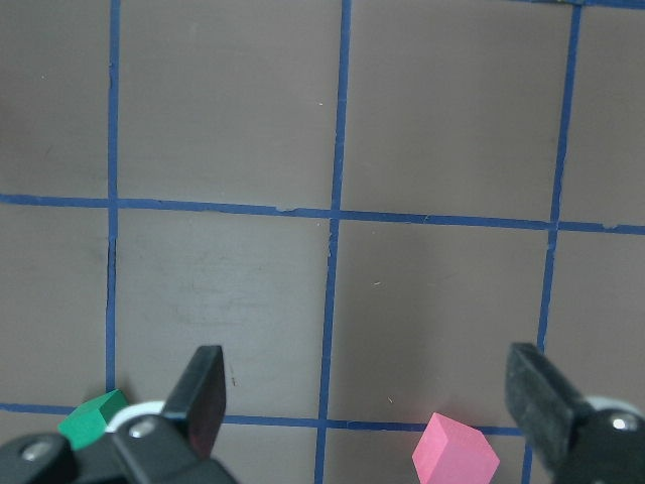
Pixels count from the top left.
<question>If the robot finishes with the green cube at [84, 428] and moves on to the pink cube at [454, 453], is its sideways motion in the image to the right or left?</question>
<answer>right</answer>
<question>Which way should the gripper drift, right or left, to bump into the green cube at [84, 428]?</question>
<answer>left</answer>
